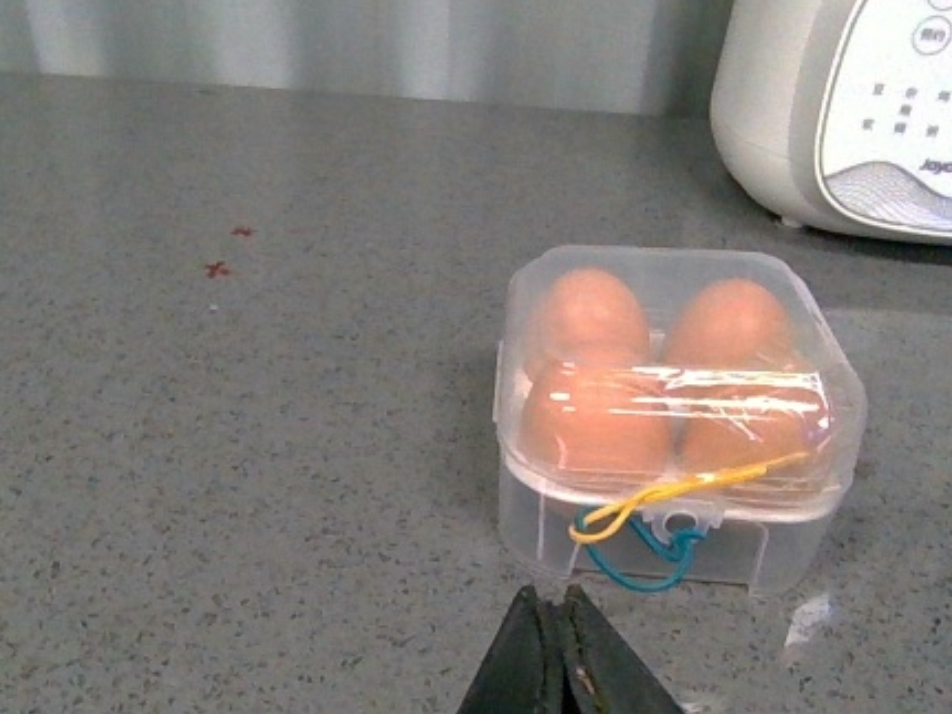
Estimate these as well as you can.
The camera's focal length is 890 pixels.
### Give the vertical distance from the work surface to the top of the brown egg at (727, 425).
Its top is 6.1 centimetres up.

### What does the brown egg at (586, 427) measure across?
My estimate is 3.9 centimetres.

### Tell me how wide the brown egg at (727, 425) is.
Roughly 2.0 centimetres.

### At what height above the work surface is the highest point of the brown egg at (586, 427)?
Its top is 5.8 centimetres up.

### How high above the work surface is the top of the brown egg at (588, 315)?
It reaches 6.1 centimetres.

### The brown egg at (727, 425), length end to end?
Roughly 3.7 centimetres at its longest.

